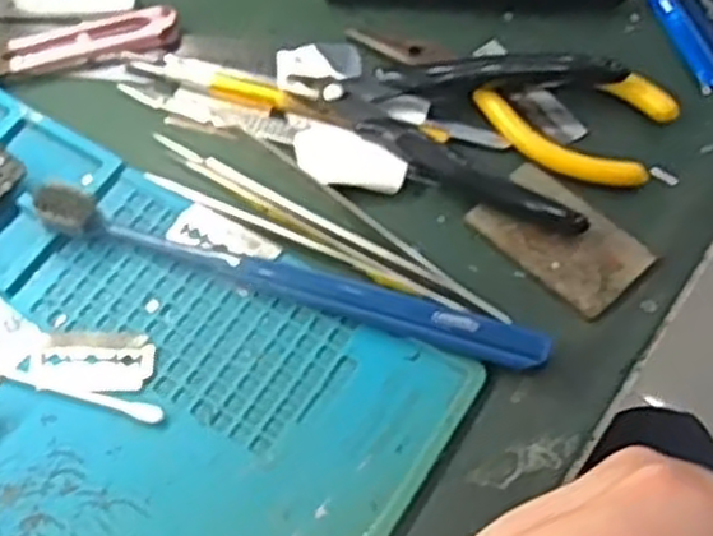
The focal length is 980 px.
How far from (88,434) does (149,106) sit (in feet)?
0.463

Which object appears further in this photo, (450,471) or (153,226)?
(153,226)

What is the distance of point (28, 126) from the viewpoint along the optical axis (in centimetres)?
37.9

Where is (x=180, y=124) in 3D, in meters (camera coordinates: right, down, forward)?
(-0.070, -0.056, 0.388)

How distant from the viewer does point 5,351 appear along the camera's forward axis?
1.081 ft

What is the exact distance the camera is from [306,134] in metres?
0.379

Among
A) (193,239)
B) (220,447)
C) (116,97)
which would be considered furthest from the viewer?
(116,97)

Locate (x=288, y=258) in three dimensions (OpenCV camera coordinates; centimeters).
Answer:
(-2.5, -0.3, 35.3)

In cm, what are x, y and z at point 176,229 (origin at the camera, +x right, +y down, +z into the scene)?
(-6.7, -1.4, 36.0)

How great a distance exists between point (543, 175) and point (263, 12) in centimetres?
13.9

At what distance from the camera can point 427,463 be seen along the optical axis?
31.8 cm

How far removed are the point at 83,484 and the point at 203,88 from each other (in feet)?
0.551

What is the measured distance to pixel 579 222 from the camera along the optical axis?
35.9cm

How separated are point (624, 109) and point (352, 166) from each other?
110mm

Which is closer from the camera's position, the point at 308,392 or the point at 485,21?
the point at 308,392

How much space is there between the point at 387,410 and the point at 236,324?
0.061m

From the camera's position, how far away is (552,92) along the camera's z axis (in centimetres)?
39.8

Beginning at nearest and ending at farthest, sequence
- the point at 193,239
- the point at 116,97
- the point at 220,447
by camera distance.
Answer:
the point at 220,447
the point at 193,239
the point at 116,97

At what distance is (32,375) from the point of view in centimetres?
32.6

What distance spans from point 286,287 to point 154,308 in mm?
47

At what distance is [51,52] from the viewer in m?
0.395

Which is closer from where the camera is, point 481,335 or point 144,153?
point 481,335

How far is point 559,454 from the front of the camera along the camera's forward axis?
322 millimetres
